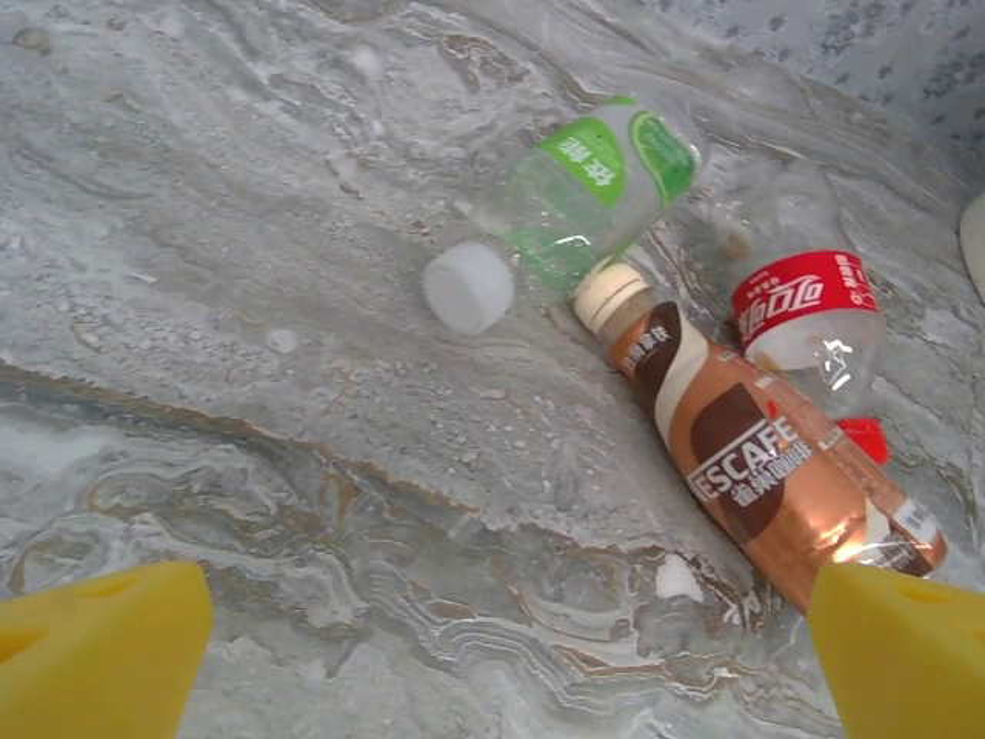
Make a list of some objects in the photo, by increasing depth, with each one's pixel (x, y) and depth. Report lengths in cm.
brown coffee bottle: [787, 484], 21.4 cm
clear green-label bottle: [576, 199], 23.0 cm
clear red-label bottle: [805, 305], 26.4 cm

